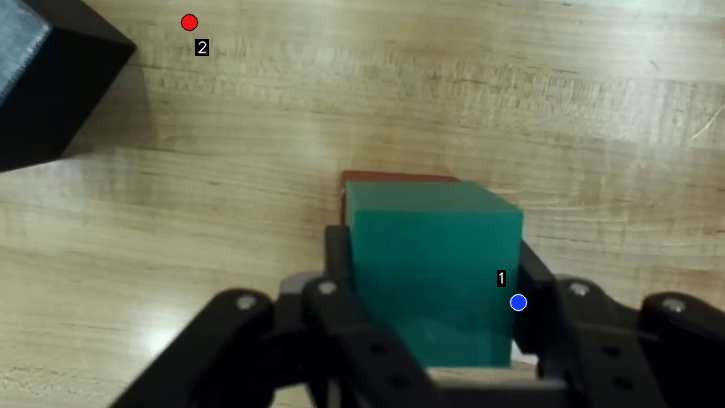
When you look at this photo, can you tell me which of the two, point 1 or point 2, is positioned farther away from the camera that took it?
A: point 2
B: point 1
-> A
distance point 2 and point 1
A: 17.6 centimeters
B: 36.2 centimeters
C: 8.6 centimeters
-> A
